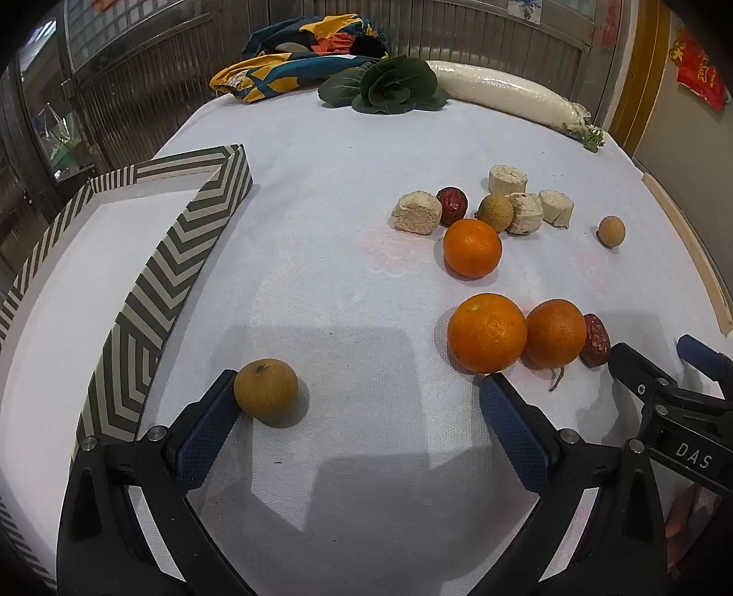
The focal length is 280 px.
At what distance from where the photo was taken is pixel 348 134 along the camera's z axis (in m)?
0.24

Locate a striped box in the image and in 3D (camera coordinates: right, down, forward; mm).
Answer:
(151, 294), at (-99, -3, 105)

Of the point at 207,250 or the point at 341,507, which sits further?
the point at 207,250

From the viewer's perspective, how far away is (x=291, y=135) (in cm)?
24.7

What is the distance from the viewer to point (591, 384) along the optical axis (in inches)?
4.25

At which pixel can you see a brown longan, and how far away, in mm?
(265, 390), 91 mm

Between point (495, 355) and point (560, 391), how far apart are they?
52 millimetres

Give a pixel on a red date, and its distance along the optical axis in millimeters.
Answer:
[596,340], 107 millimeters

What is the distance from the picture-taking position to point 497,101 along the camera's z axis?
31.4cm

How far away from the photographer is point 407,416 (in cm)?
10.6

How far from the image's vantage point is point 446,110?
0.987ft

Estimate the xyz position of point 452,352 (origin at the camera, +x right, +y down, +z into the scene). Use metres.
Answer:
(0.037, 0.022, 0.111)

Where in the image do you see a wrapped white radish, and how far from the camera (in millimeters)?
(503, 94), 301 millimeters

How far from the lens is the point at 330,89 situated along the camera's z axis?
0.936 feet

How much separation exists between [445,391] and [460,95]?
42.8 centimetres

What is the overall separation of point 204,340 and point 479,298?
0.13 meters

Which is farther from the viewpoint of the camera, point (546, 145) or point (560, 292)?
point (546, 145)

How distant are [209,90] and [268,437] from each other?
30.97 inches

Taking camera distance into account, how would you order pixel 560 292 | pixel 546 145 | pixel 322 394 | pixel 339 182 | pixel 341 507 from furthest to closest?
pixel 546 145, pixel 339 182, pixel 560 292, pixel 322 394, pixel 341 507

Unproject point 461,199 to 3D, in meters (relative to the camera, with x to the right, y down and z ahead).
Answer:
(0.061, -0.062, 0.160)

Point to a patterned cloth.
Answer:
(293, 60)

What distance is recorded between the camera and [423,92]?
0.950 ft
